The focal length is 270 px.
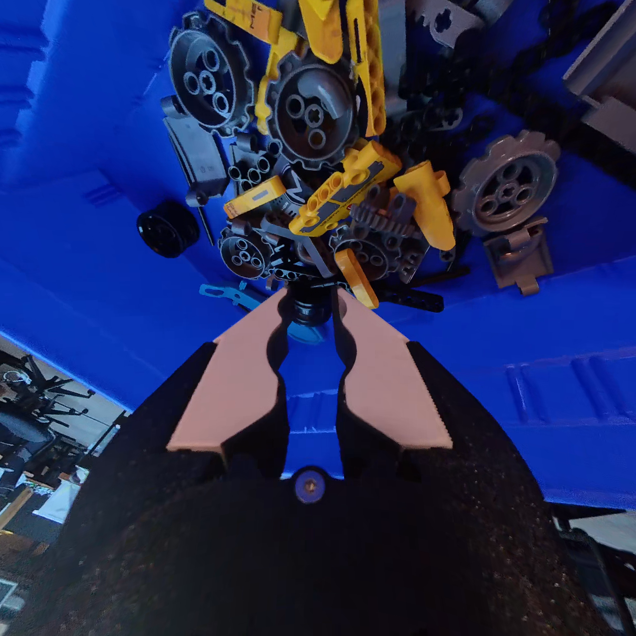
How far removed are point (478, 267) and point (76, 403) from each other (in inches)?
166.24

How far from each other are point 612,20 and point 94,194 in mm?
236

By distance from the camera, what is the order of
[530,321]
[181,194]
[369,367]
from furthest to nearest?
[181,194] > [530,321] > [369,367]

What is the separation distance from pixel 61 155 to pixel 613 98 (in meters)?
0.233

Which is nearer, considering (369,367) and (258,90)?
(369,367)

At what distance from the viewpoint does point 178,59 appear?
11.1cm

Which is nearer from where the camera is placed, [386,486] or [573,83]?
[386,486]

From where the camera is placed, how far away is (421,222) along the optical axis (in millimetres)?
120

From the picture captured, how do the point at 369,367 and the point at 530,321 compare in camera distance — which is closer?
the point at 369,367

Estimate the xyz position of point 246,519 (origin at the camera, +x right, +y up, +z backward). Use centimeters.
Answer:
(-1.3, -3.6, -4.7)

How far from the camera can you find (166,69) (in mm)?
123

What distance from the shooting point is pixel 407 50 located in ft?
0.305

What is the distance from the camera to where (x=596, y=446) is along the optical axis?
0.309ft

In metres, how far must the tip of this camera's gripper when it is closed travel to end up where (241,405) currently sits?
0.091

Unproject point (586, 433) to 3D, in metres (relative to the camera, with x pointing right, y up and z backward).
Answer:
(0.098, -0.042, -0.098)

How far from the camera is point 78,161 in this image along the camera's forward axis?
0.489 feet

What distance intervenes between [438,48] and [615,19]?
4.5cm

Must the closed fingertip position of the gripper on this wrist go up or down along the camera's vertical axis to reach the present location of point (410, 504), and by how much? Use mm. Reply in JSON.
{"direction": "down", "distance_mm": 49}

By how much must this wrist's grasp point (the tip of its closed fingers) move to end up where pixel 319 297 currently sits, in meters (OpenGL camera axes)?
(0.001, -0.002, -0.007)

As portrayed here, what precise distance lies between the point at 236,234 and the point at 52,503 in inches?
95.77

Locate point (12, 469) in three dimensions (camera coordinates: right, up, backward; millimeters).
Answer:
(-2889, -1436, -2523)

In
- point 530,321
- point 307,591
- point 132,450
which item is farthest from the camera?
point 530,321

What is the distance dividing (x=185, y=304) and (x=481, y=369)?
0.634 ft

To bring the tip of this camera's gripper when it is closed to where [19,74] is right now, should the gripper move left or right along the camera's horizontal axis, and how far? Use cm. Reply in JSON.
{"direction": "left", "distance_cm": 9.9}

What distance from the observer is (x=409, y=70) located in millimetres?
94

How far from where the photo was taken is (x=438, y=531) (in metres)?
0.046

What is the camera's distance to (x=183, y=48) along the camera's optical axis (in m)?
0.109
